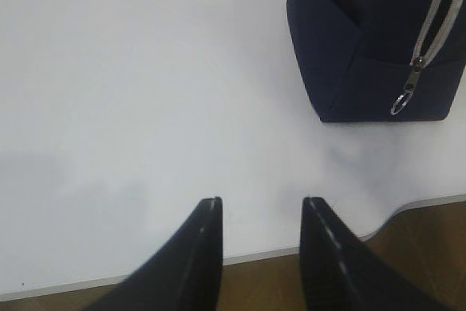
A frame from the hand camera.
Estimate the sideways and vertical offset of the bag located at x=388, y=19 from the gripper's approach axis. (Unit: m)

0.100 to the right / 0.041 up

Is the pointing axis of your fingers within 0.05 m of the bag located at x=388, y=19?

no

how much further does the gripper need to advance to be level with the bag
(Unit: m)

0.217

